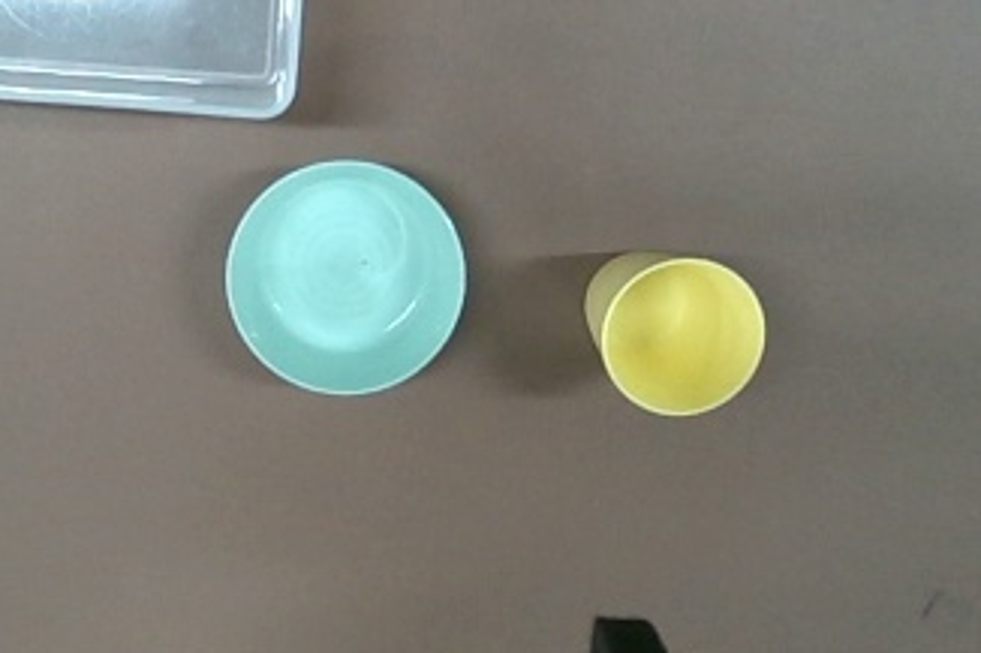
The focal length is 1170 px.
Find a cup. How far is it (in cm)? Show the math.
Position in the image: (675, 323)
Opposite edges: (591, 334), (762, 334)
Size in the image = 762 − 591 = 171 px
Real size ≈ 7.9 cm
Depth = focal length × real size / size in the image = 1170 × 7.9 / 171 = 54.1 cm
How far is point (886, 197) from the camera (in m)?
0.62
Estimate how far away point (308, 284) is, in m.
0.63
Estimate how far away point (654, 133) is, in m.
0.62
